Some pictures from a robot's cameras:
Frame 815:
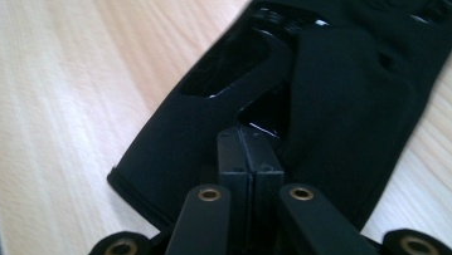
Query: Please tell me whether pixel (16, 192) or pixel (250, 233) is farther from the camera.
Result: It's pixel (16, 192).
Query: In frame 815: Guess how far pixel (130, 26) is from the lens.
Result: Pixel (130, 26) sits about 0.153 m away.
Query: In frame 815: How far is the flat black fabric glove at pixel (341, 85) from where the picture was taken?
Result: It's roughly 0.114 m from the lens.
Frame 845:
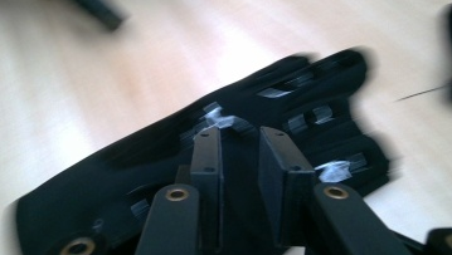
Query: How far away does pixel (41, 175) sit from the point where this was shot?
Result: Somewhere near 0.152 m.
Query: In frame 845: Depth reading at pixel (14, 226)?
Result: Somewhere near 0.131 m.
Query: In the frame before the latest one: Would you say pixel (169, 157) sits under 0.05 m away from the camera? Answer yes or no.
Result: No
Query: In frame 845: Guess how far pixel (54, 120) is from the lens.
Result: The depth is 0.170 m.
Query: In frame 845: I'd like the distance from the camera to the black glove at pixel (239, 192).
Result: Looks like 0.133 m.
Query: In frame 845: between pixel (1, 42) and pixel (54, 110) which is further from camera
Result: Pixel (1, 42) sits farther back.
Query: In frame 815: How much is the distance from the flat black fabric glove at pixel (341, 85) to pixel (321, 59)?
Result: Roughly 0.018 m.
